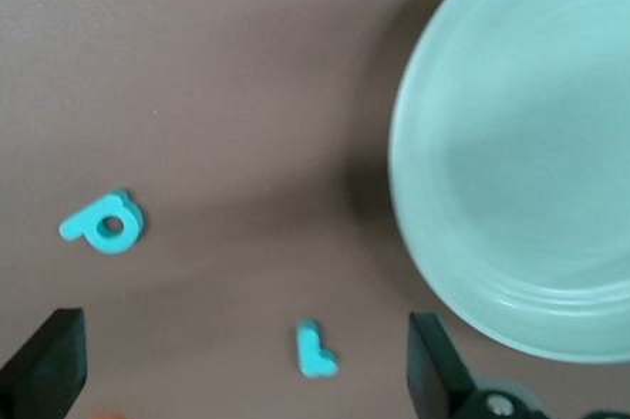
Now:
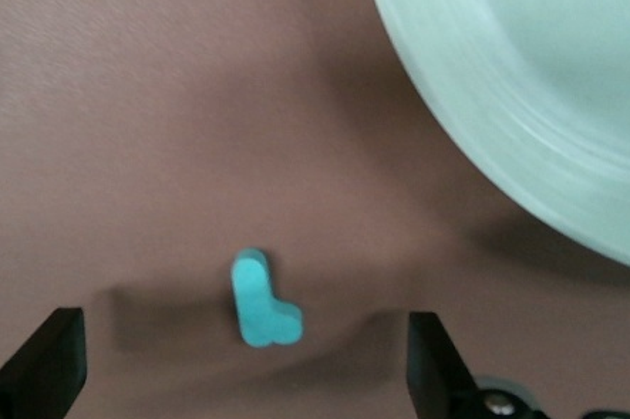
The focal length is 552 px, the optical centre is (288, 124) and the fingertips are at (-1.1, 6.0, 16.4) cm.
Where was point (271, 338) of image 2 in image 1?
[318, 372]
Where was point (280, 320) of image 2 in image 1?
[324, 362]
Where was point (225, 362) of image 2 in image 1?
[288, 384]
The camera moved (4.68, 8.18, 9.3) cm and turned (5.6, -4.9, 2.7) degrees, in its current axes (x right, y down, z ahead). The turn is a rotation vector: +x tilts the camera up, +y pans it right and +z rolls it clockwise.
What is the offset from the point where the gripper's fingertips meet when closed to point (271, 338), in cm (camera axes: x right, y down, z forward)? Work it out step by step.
Match in image 1: (318, 372)
Lens distortion: small
Without the rotation = (318, 372) rotated by (-5.6, 4.9, -2.7) degrees = (382, 440)
Shift in x = 382 - 271 = 111 px
Pixels from centre = 382 - 288 = 94 px
Depth = (focal length · move right - pixels from centre · move ahead) / shift = (552 · 4.68 - 94 · 9.3) / 111 = (2583.36 - 874.2) / 111 = 1709.16 / 111 = 15.4 cm
Right of the camera = (x - centre x) · depth / focal length = (271 - 288) · 15.4 / 552 = -0.5 cm
Down from the camera = (y - centre y) · depth / focal length = (338 - 124) · 15.4 / 552 = 6.0 cm
From the fingertips = (right, down, depth) - fingertips = (-0.5, 6.0, 15.4) - (-1.1, 6.0, 16.4) = (0.6, 0.0, -1.0) cm
Between the fingers? yes
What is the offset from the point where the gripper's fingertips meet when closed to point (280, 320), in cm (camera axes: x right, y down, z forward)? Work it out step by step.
Match in image 1: (324, 362)
Lens distortion: small
Without the rotation = (324, 362) rotated by (-5.6, 4.9, -2.7) degrees = (388, 429)
Shift in y = 429 - 320 = 109 px
Pixels from centre = 429 - 124 = 305 px
Depth = (focal length · move down - pixels from centre · move ahead) / shift = (552 · 8.18 - 305 · 9.3) / 109 = (4515.36 - 2836.5) / 109 = 1678.86 / 109 = 15.4 cm
Right of the camera = (x - centre x) · depth / focal length = (280 - 288) · 15.4 / 552 = -0.2 cm
Down from the camera = (y - centre y) · depth / focal length = (320 - 124) · 15.4 / 552 = 5.5 cm
From the fingertips = (right, down, depth) - fingertips = (-0.2, 5.5, 15.4) - (-1.1, 6.0, 16.4) = (0.9, -0.5, -1.0) cm
Between the fingers? yes
